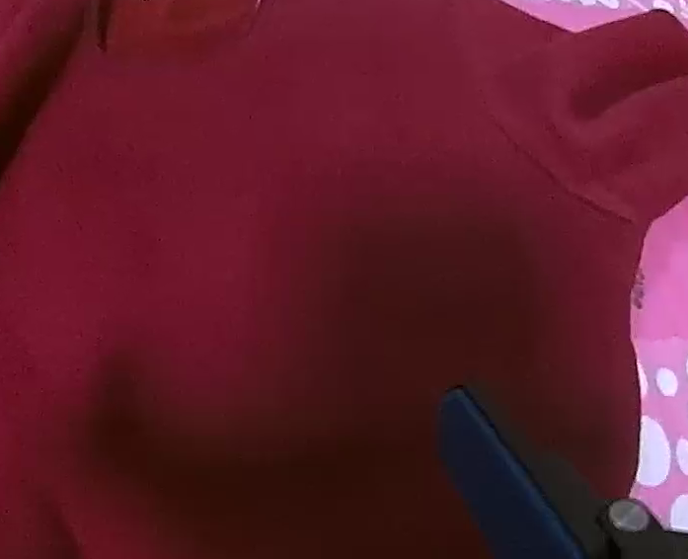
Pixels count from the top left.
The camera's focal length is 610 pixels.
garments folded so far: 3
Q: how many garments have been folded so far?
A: 3 garments have been folded so far.
Q: Please tell me the depth of the red sweater at [211, 227] as seen from the camera.
A: 204 millimeters
Q: The surface at [66, 462] is how far from the camera?
A: 163 millimeters
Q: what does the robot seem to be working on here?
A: it seems to be handling a piece of clothing laid out flat, maybe to fold it.
Q: Looking at this photo, is the surface at [329, 182] or the surface at [204, 420] farther from where the picture was taken?
A: The surface at [329, 182]
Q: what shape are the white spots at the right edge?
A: they're round or oval dots.
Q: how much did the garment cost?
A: i can't tell the price from the photo.
